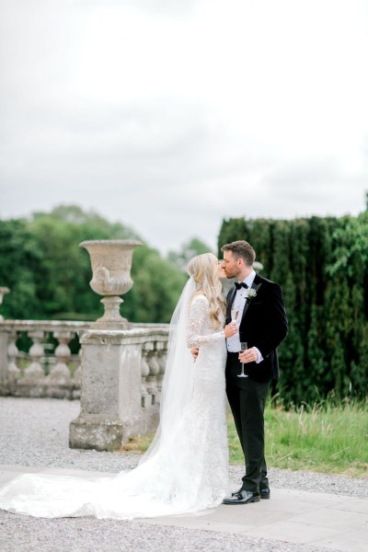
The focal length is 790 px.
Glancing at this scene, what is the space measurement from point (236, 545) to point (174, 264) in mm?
71246

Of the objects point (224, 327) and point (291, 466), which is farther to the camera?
point (291, 466)

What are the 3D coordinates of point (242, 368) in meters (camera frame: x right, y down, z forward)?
(0.44, 0.70, 5.99)

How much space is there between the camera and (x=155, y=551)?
4648 mm

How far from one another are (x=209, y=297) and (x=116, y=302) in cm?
325

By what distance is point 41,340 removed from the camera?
43.6ft

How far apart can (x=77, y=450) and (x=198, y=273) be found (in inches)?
120

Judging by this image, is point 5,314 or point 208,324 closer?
point 208,324

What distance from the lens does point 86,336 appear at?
853 centimetres

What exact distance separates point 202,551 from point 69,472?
252 cm

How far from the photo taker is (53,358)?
45.0 feet

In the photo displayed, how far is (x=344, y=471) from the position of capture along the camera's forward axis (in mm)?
7398

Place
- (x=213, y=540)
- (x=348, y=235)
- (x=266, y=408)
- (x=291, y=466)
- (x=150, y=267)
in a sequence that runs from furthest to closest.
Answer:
(x=150, y=267)
(x=348, y=235)
(x=266, y=408)
(x=291, y=466)
(x=213, y=540)

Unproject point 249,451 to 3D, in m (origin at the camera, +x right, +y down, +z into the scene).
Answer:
(0.50, 1.32, 5.98)

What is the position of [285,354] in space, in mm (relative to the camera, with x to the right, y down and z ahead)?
(1645, 1273, 12852)

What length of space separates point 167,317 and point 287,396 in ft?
137

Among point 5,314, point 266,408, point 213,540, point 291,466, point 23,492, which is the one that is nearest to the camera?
point 213,540

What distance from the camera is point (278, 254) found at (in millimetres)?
13164

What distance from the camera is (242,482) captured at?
666cm

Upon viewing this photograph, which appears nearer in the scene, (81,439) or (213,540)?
(213,540)

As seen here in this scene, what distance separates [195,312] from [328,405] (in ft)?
14.5

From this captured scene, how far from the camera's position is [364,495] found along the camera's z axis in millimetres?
6402

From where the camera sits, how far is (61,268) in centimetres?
4597
